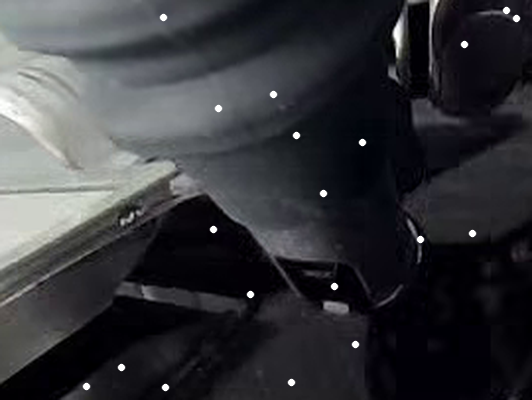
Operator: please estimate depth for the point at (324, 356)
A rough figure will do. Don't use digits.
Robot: nine centimetres
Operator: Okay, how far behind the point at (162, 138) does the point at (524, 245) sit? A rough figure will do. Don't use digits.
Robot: three centimetres
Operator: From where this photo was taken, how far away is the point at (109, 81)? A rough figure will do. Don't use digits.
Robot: seven centimetres
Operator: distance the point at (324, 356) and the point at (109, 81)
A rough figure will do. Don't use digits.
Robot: five centimetres
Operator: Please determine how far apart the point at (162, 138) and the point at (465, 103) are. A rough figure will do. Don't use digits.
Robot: five centimetres
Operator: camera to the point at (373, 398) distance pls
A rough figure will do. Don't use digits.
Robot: seven centimetres
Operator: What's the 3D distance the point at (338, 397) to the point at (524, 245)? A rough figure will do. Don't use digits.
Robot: five centimetres
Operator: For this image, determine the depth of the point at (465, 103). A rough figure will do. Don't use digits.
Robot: nine centimetres
